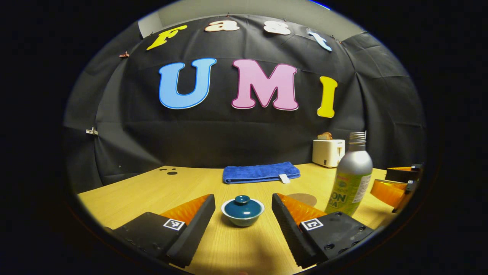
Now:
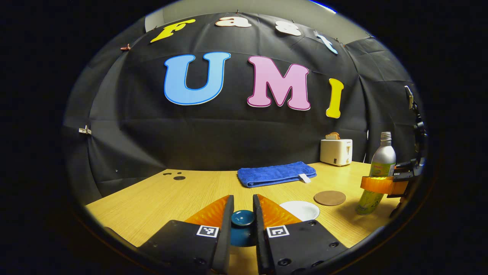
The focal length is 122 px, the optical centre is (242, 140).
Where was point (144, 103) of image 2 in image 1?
[143, 108]
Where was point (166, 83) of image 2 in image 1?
[160, 90]
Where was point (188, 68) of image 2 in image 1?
[179, 75]
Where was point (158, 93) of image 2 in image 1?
[154, 98]
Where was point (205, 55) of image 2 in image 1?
[193, 63]
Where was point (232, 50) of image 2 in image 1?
[219, 55]
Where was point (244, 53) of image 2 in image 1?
[230, 57]
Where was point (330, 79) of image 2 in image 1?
[321, 77]
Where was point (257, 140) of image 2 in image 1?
[243, 140]
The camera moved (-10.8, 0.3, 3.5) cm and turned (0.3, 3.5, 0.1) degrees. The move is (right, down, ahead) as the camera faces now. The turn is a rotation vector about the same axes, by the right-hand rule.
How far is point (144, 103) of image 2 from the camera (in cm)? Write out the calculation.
In image 1: (143, 108)
Lens distortion: too large to triangulate
Depth by eye ≈ 44.7 cm
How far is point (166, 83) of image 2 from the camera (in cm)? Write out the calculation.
In image 1: (160, 90)
Lens distortion: too large to triangulate
Depth by eye ≈ 44.3 cm
